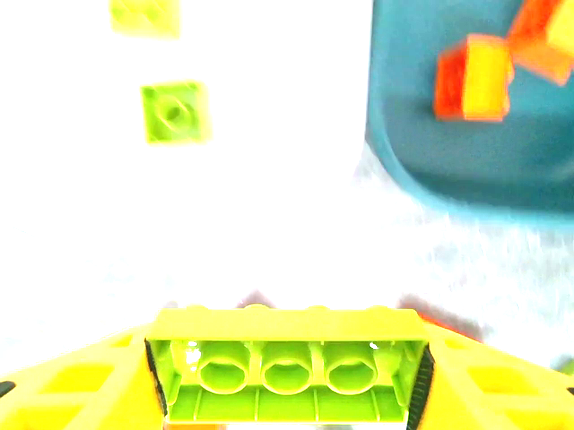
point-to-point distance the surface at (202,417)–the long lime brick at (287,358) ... 2.7cm.
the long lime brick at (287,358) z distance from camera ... 8.3cm.
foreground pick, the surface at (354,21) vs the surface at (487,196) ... The surface at (354,21).
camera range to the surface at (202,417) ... 8.8cm.
